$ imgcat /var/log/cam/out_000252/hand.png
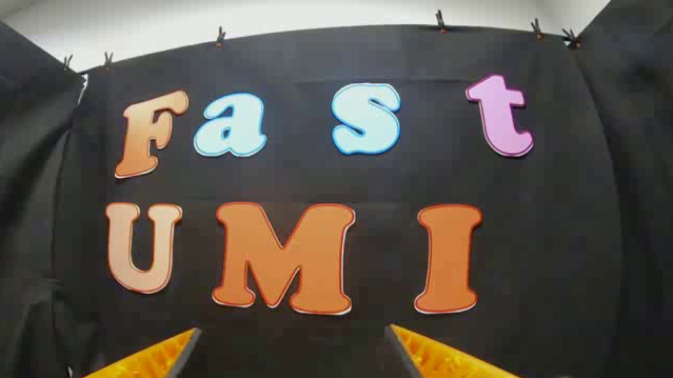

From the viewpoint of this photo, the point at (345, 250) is 86 centimetres away.
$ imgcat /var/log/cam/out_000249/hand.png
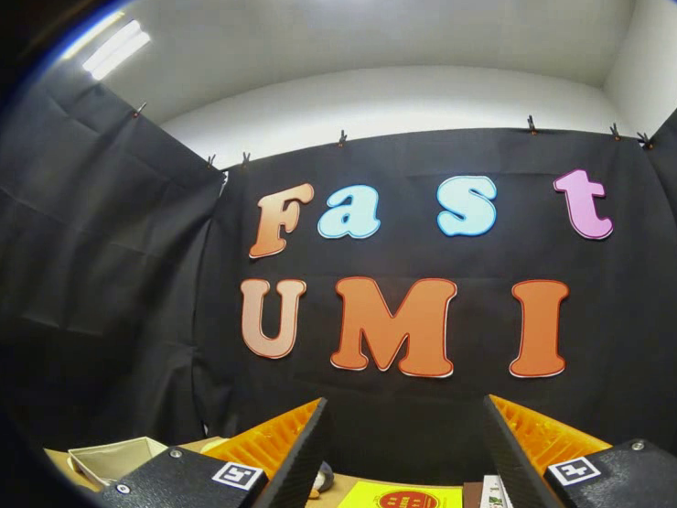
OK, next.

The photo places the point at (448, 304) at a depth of 78 centimetres.
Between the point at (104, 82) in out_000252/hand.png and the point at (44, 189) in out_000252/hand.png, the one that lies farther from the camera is the point at (104, 82) in out_000252/hand.png.
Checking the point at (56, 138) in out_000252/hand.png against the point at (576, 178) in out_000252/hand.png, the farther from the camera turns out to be the point at (56, 138) in out_000252/hand.png.
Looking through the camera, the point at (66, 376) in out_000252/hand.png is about 80 centimetres away.
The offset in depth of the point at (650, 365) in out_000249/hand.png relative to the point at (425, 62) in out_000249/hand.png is -152 centimetres.
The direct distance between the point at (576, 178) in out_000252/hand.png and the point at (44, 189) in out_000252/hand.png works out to 181 centimetres.
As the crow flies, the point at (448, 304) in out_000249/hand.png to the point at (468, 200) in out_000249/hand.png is 39 centimetres.
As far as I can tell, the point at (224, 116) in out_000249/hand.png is 250 centimetres from the camera.
